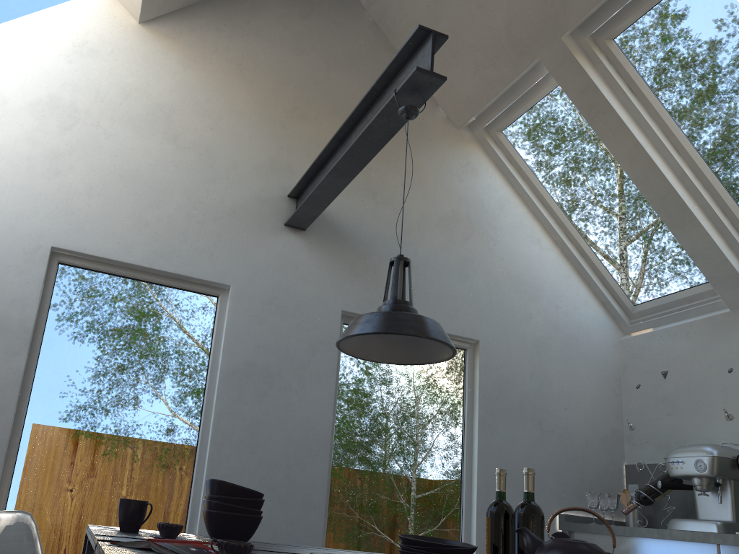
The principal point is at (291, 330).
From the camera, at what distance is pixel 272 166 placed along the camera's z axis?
3.89 m

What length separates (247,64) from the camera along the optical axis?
13.1 feet

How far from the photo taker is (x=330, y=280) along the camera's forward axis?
12.6 ft

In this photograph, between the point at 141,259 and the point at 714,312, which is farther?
the point at 714,312

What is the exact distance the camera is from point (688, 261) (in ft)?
13.0

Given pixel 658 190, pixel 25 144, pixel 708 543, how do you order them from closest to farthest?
1. pixel 708 543
2. pixel 25 144
3. pixel 658 190

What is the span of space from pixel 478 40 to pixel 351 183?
1.18 m

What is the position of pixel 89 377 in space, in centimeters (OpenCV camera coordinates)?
(-107, 25, 334)

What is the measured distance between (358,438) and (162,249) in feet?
5.16

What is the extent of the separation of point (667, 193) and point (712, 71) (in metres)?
0.66

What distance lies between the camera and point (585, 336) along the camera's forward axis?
442 centimetres

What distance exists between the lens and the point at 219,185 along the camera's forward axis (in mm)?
3744

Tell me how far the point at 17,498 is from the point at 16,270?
3.74 ft

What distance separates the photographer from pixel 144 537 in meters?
2.03

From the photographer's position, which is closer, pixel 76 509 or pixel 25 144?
pixel 76 509

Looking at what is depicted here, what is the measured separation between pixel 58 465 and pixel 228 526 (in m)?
1.41

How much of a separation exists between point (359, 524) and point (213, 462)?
939 mm

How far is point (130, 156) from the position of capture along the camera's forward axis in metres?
3.60

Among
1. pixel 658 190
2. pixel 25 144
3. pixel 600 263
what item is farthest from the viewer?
pixel 600 263

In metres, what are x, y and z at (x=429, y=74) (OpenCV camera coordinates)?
(0.54, -0.98, 2.41)

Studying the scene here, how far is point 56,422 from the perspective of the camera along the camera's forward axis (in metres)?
3.23

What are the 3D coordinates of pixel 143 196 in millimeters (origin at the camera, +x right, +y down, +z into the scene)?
(-826, -760, 3570)
